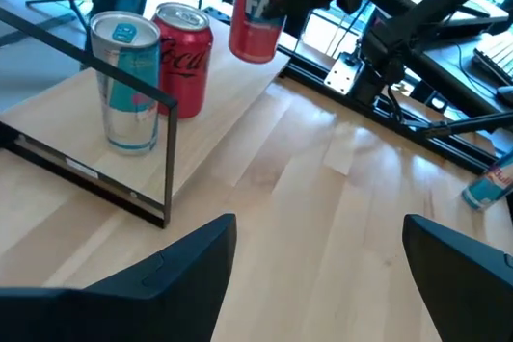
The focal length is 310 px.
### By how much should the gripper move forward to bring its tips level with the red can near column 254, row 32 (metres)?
~0.308 metres.

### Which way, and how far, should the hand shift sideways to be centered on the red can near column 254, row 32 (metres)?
Left by 0.054 metres.

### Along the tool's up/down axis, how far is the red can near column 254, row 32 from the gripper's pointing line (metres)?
Up by 0.085 metres.

